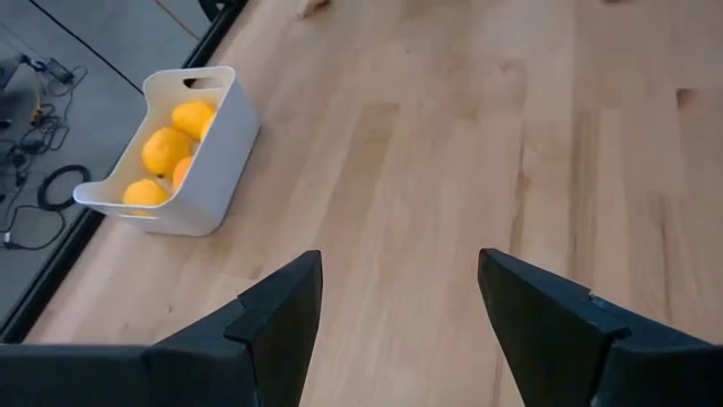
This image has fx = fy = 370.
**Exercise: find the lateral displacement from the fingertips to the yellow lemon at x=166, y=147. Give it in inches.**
left by 10.0 in

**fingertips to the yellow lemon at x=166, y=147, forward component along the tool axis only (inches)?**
approx. 13.6 in

